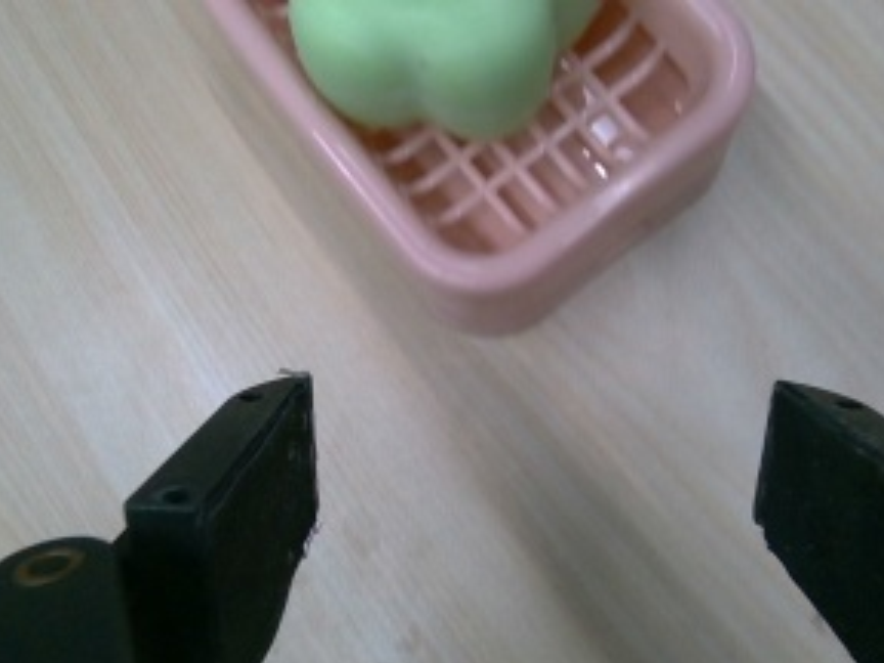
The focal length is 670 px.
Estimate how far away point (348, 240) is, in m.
0.167
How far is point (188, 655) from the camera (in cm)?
6.8
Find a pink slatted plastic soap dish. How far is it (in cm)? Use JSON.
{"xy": [507, 216], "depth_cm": 15.1}
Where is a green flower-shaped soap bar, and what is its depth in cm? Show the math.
Pixel: (443, 62)
Edges: (305, 69), (550, 69)
Size in the image = 550 - 305 = 245 px
Actual size ≈ 4.7 cm
Distance from the camera = focal length * actual size / size in the image = 670 * 4.7 / 245 = 12.9 cm
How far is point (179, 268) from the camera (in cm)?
17.0
